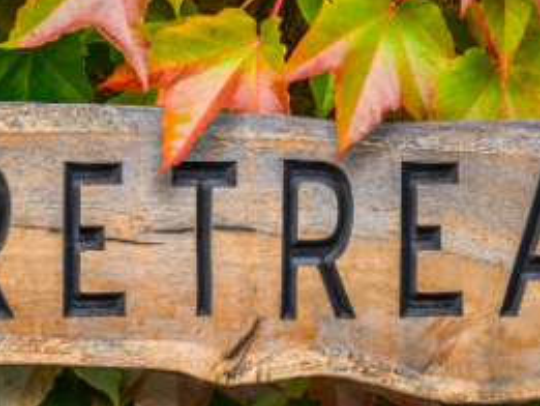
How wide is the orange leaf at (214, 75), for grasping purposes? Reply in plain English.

About 86 millimeters across.

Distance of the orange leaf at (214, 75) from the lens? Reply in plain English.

592 millimeters.

